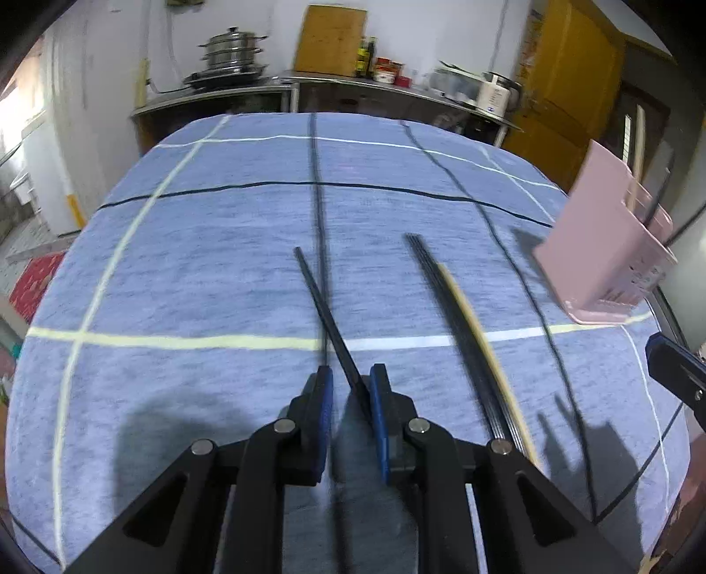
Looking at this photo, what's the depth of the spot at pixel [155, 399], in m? 0.103 meters
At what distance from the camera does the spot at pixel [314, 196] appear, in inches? 8.6 inches
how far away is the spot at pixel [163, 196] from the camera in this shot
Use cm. 20.0 centimeters
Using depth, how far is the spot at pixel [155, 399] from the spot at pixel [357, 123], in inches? 18.1 inches
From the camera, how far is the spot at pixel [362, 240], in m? 0.192 meters
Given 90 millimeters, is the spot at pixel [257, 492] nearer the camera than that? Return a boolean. true
